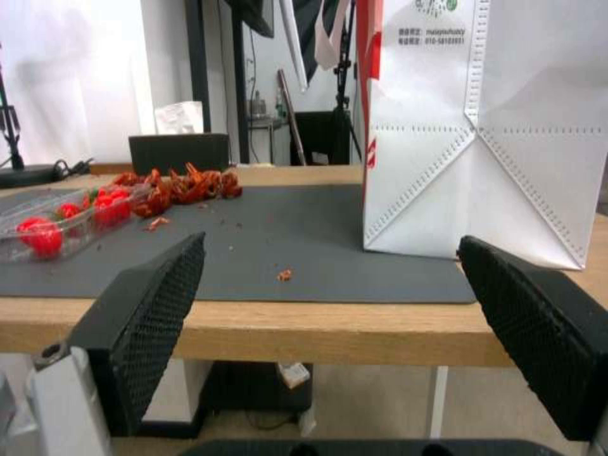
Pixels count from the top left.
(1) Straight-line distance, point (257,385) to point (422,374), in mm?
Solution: 731 millimetres.
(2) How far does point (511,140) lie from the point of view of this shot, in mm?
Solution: 272 millimetres.
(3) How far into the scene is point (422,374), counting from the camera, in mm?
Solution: 1366 millimetres.
